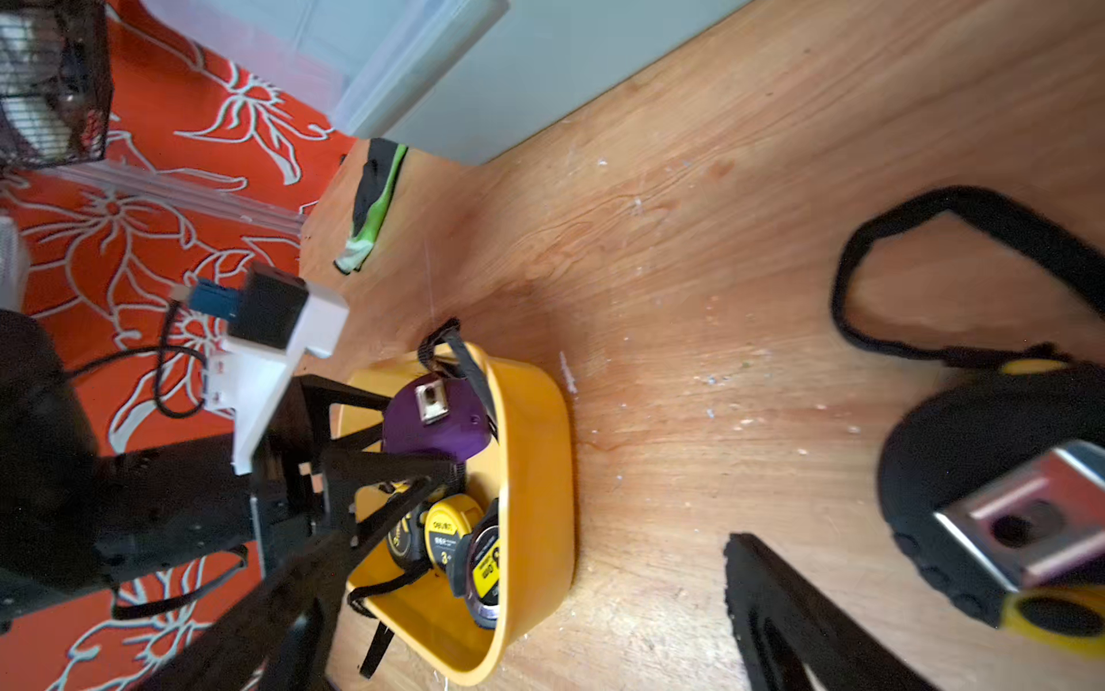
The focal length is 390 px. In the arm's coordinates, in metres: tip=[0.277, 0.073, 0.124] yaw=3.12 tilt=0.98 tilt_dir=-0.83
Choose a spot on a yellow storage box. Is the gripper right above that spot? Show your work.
Yellow storage box: at (537, 479)
Spot straight below the gripper: (727, 492)
Offset right in the picture ≈ -0.078 m
Offset up in the picture ≈ 0.001 m
Picture right, in the arm's axes = (cos(yaw), sin(yaw)) = (cos(3.12), sin(3.12)) = (-1.000, 0.022)
Picture up, in the arm's axes = (-sin(yaw), cos(yaw)) = (-0.022, -1.000)
Move = offset right × picture right + offset up × picture up = -0.078 × (-1.000, 0.022) + 0.001 × (-0.022, -1.000) = (0.078, -0.003) m
Goal = tip + move = (0.277, 0.073) + (0.078, -0.003) = (0.355, 0.070) m
Length of the move = √(0.078² + (-0.003)²) = 0.078 m
Lined up (within 0.02 m)? 0.078 ≥ 0.02, so no
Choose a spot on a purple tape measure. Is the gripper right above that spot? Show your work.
Purple tape measure: at (437, 425)
Spot straight below the gripper: (727, 492)
Offset right in the picture ≈ -0.152 m
Offset up in the picture ≈ 0.025 m
Picture right, in the arm's axes = (cos(yaw), sin(yaw)) = (cos(3.12), sin(3.12)) = (-1.000, 0.022)
Picture up, in the arm's axes = (-sin(yaw), cos(yaw)) = (-0.022, -1.000)
Move = offset right × picture right + offset up × picture up = -0.152 × (-1.000, 0.022) + 0.025 × (-0.022, -1.000) = (0.151, -0.028) m
Goal = tip + move = (0.277, 0.073) + (0.151, -0.028) = (0.428, 0.045) m
Length of the move = √(0.151² + (-0.028)²) = 0.154 m
Lined up (within 0.02 m)? 0.154 ≥ 0.02, so no
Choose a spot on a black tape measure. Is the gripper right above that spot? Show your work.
Black tape measure: at (968, 479)
Spot straight below the gripper: (727, 492)
Offset right in the picture ≈ 0.075 m
Offset up in the picture ≈ 0.018 m
Picture right, in the arm's axes = (cos(yaw), sin(yaw)) = (cos(3.12), sin(3.12)) = (-1.000, 0.022)
Picture up, in the arm's axes = (-sin(yaw), cos(yaw)) = (-0.022, -1.000)
Move = offset right × picture right + offset up × picture up = 0.075 × (-1.000, 0.022) + 0.018 × (-0.022, -1.000) = (-0.075, -0.016) m
Goal = tip + move = (0.277, 0.073) + (-0.075, -0.016) = (0.202, 0.057) m
Length of the move = √((-0.075)² + (-0.016)²) = 0.077 m
Lined up (within 0.02 m)? 0.077 ≥ 0.02, so no
